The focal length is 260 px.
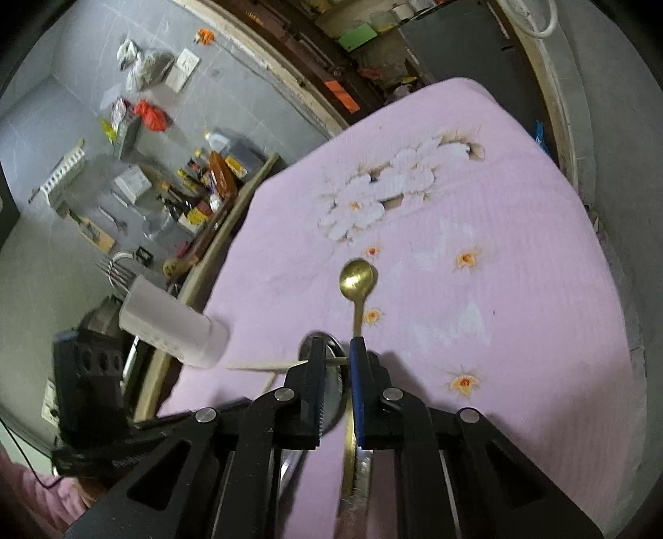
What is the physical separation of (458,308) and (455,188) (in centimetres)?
9.8

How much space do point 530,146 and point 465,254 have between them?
0.12 m

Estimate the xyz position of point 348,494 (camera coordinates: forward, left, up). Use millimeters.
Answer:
(93, -7, -107)

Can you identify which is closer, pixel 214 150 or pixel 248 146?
pixel 214 150

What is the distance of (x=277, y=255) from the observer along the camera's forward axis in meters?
0.31

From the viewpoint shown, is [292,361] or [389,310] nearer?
[389,310]

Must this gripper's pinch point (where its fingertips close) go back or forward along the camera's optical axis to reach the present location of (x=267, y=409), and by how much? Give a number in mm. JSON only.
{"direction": "back", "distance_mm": 58}

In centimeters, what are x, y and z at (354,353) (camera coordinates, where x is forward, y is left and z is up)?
(10.6, -0.9, -3.1)

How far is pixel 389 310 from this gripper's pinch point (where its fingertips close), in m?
0.04

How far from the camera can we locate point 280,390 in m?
0.08

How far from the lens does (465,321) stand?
0.11 m

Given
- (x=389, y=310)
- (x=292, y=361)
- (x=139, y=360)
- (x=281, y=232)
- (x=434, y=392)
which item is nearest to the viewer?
(x=434, y=392)

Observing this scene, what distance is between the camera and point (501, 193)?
0.13 metres

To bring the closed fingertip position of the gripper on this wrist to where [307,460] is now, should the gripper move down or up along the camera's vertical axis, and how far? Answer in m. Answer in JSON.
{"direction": "down", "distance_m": 0.068}

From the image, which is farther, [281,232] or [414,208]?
[281,232]

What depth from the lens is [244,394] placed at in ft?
0.64

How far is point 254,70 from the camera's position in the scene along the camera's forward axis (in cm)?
55.5

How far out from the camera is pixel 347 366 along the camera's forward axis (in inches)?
5.07

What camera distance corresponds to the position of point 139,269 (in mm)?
824

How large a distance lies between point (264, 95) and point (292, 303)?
2.470 feet

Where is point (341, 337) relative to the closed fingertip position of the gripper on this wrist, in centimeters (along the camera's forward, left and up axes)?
(3.0, -0.4, 0.0)

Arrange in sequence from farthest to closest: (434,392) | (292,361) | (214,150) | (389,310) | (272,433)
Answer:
1. (214,150)
2. (292,361)
3. (389,310)
4. (434,392)
5. (272,433)

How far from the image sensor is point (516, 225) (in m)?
0.11

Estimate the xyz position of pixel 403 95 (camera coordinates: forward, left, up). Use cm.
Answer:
(124.3, -43.6, 114.7)

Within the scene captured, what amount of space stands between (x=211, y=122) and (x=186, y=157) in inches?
9.66

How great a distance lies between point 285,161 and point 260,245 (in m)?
0.61

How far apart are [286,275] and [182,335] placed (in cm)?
14.1
